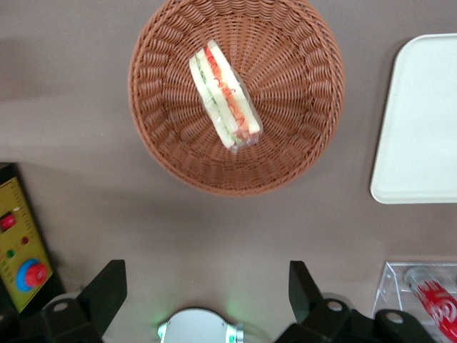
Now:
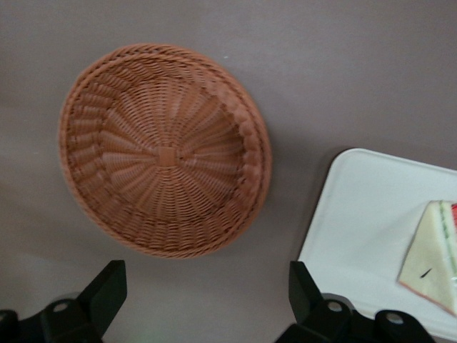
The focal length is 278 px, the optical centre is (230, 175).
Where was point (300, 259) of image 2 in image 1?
[376, 164]
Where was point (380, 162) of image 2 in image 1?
[445, 44]
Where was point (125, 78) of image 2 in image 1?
[178, 29]
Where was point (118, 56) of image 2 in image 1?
[174, 4]
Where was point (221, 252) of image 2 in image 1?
[299, 180]
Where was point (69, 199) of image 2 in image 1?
[144, 170]
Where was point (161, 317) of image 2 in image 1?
[252, 257]
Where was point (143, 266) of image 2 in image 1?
[227, 214]
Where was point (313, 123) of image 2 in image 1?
[371, 23]
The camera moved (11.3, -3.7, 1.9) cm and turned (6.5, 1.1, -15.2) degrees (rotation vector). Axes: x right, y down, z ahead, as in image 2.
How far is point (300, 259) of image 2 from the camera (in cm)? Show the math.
In image 1: (376, 164)
Lens distortion: small
Corrected for the turn = (376, 164) rotated by (-6.5, -1.1, 15.2) degrees = (364, 233)
Parallax in x = 364 − 300 = 64 px
Pixels from centre = 364 − 230 = 134 px
Depth = (focal length × move right − pixels from centre × move ahead) / parallax = (278 × 11.3 − 134 × 1.9) / 64 = (3141.4 − 254.6) / 64 = 2886.8 / 64 = 45.1 cm
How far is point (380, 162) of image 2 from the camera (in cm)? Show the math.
In image 1: (445, 44)
Lens distortion: small
Corrected for the turn = (445, 44) rotated by (-6.5, -1.1, 15.2) degrees = (451, 138)
Parallax in x = 451 − 380 = 71 px
Pixels from centre = 451 − 230 = 221 px
Depth = (focal length × move right − pixels from centre × move ahead) / parallax = (278 × 11.3 − 221 × 1.9) / 71 = (3141.4 − 419.9) / 71 = 2721.5 / 71 = 38.3 cm
